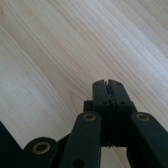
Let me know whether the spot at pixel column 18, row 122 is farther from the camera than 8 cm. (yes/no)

Yes.

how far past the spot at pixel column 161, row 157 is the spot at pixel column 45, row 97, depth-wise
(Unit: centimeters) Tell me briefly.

About 15.1 cm further away.

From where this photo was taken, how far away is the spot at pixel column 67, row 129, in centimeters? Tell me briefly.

About 19.1 cm.

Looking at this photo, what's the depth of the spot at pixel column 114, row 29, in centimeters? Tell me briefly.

Close to 17.7 cm.

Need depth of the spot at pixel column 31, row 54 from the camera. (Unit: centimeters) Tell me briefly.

Roughly 20.1 cm from the viewpoint.

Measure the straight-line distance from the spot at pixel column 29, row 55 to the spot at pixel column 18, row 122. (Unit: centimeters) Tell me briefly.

Close to 9.0 cm.

